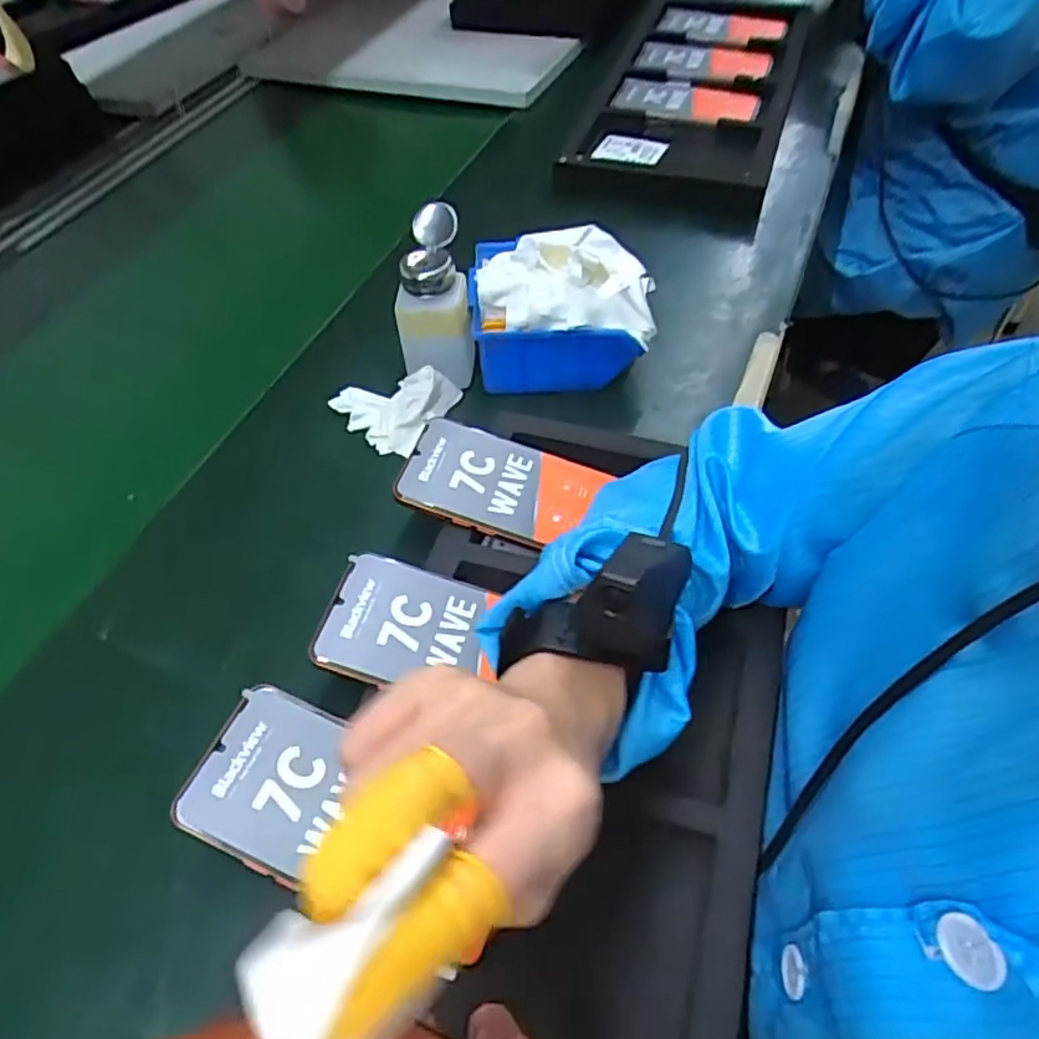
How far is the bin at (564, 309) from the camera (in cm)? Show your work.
Edge pixels: (473, 325), (656, 325)
True span ≈ 15.0 cm
Span in pixels = 656 − 473 = 183 px
Focal length ≈ 710 px
Distance = focal length × true span ÷ span in pixels = 710 × 15.0 ÷ 183 = 58.2 cm
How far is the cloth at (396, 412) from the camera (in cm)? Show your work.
Edge pixels: (436, 370), (369, 445)
True span ≈ 8.1 cm
Span in pixels = √((436 − 369)² + (445 − 370)²) = 101 px
Distance = focal length × true span ÷ span in pixels = 710 × 8.1 ÷ 101 = 56.9 cm
